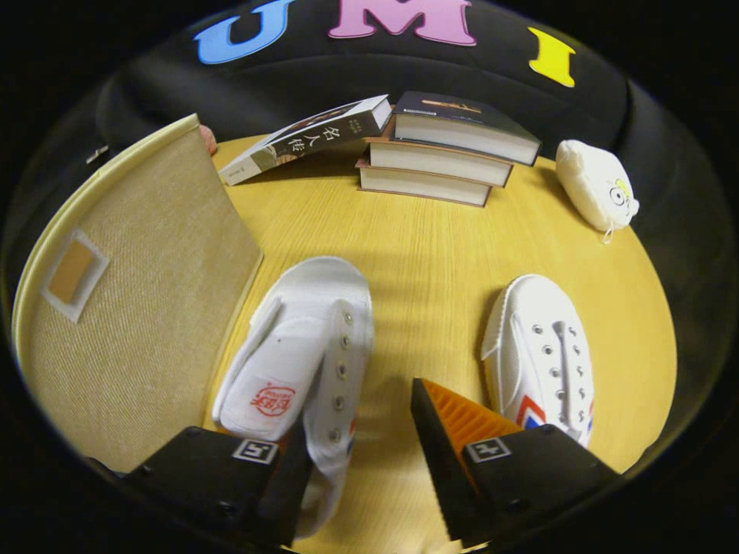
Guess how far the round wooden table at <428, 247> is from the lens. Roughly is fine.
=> 0.25 m.
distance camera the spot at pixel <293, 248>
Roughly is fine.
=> 0.26 m.
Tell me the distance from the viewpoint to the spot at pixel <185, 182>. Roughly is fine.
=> 0.12 m.
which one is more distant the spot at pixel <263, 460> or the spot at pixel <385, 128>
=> The spot at pixel <385, 128>.
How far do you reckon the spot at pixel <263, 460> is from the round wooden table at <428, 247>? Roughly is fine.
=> 0.24 m.
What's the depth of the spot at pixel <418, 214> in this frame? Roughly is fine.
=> 0.28 m.
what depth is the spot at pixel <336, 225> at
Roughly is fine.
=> 0.28 m.
